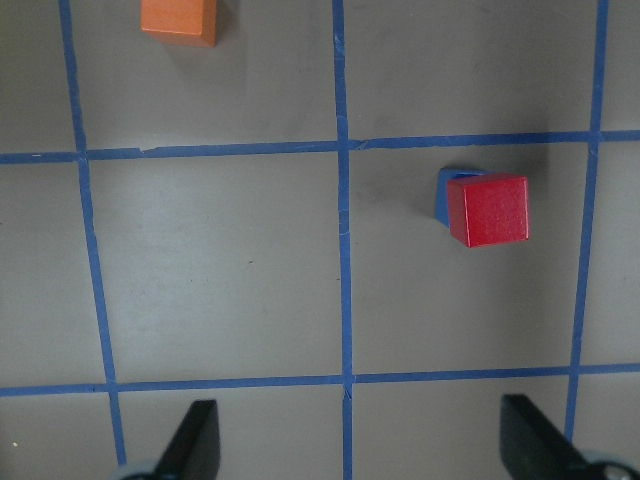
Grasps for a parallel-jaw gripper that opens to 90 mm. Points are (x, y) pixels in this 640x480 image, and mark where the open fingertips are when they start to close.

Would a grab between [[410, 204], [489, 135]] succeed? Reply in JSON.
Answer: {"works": false, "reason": "slips"}

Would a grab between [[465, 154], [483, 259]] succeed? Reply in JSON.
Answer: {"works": true}

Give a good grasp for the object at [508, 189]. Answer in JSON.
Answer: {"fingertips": [[478, 158], [479, 254]]}

